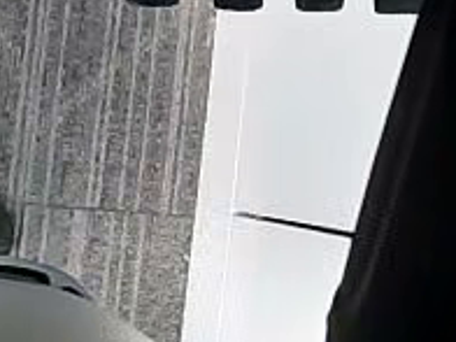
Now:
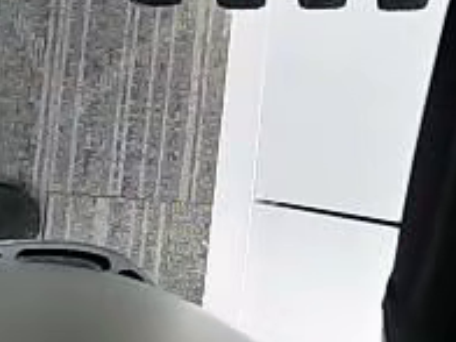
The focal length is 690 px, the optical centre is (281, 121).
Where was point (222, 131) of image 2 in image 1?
[204, 141]
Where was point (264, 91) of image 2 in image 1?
[244, 101]
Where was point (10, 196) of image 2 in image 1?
out of view
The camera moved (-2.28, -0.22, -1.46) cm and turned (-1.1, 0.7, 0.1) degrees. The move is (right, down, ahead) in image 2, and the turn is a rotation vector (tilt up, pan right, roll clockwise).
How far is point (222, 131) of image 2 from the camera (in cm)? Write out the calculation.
In image 1: (204, 141)
Lens distortion: small
With the camera's turn undone = (204, 141) rotated by (1.1, -0.7, -0.1) degrees = (196, 128)
Shift in x = 196 − 222 = -26 px
Pixels from centre = 196 − 281 = -85 px
Depth = (focal length × move right − pixels from centre × move ahead) / shift = (690 × (-2.28) − (-85) × (-1.46)) / (-26) = (-1573.2 − 124.1) / (-26) = -1697.3 / (-26) = 65.3 cm
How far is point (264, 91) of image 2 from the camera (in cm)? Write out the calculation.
In image 1: (244, 101)
Lens distortion: small
With the camera's turn undone = (244, 101) rotated by (1.1, -0.7, -0.1) degrees = (235, 88)
Shift in x = 235 − 264 = -29 px
Pixels from centre = 235 − 281 = -46 px
Depth = (focal length × move right − pixels from centre × move ahead) / shift = (690 × (-2.28) − (-46) × (-1.46)) / (-29) = (-1573.2 − 67.16) / (-29) = -1640.36 / (-29) = 56.6 cm
